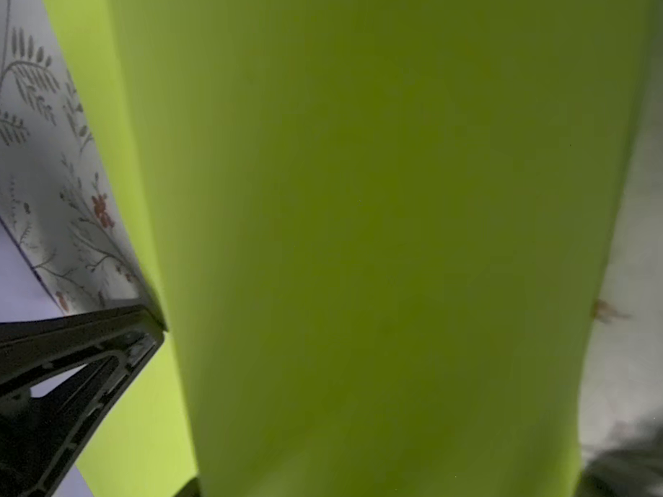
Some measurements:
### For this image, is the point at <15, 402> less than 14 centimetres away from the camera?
no

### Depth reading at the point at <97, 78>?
15.3 centimetres

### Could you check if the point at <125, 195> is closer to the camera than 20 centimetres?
yes

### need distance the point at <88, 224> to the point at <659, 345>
20.0 centimetres

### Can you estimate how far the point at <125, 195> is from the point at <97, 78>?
3.5 centimetres

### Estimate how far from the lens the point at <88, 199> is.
19.7 centimetres

